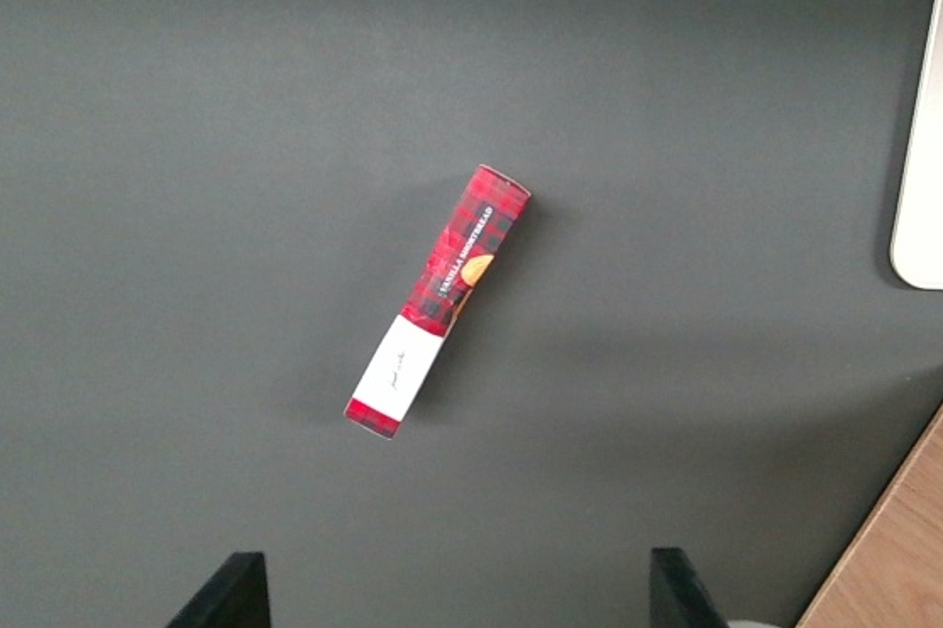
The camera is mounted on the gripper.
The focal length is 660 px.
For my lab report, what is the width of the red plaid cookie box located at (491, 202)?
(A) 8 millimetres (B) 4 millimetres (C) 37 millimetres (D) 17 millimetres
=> C
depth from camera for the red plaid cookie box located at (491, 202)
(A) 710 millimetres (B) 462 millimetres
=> B
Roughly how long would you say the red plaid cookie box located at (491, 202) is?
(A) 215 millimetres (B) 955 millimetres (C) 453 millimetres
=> A
